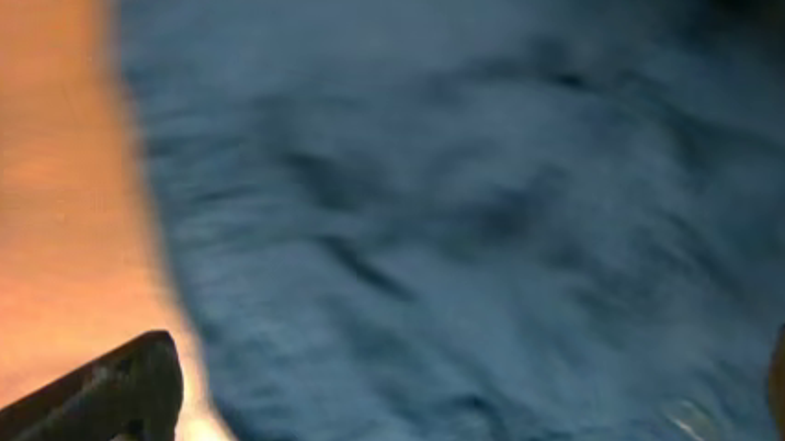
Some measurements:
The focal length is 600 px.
Operator: Which way, and how far, should the hand shift sideways to be centered on the blue cloth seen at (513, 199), in inches? Digits only. Positive means right.
Robot: 0.8
Operator: Tell me the along-axis distance from the gripper's tips to the blue cloth. (Unit: inches) Digits only.
Robot: 7.2
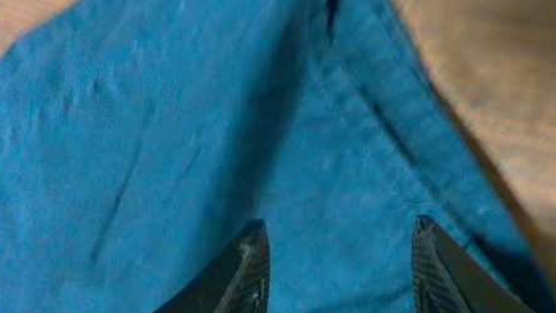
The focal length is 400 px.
Operator: Which way, and how far, should the hand shift sideways to be centered on the blue cloth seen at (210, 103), in inches? Digits only. Use signs: + is right.
Robot: -2.7
Operator: Tell me the along-axis distance from the gripper's tips to the blue cloth. (Unit: inches) Digits only.
Robot: 4.7
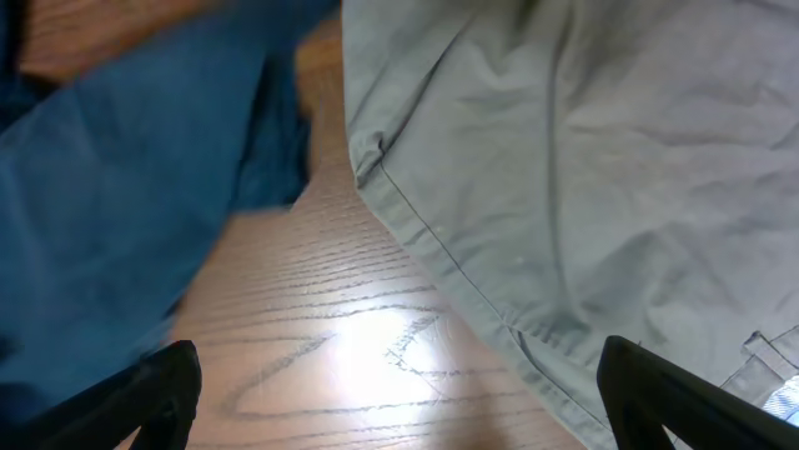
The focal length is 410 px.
Operator: Which way, and how far, should the hand shift sideways to be centered on the blue cloth seen at (159, 148), in inches? Digits only. Count right as positive.
Robot: -6.2
Operator: Tell me the along-axis distance from the gripper's tips to the blue cloth seen at (159, 148). (Unit: inches) Digits only.
Robot: 7.5
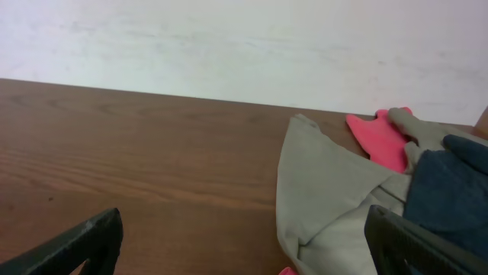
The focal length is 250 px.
Operator: Which way, and how far, should the hand shift sideways to be centered on the blue cloth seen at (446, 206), in inches? Digits only. Count right as positive.
Robot: 9.8
Operator: Tell me the along-axis distance from the gripper's tips to the blue cloth. (Unit: inches) Digits only.
Robot: 6.6
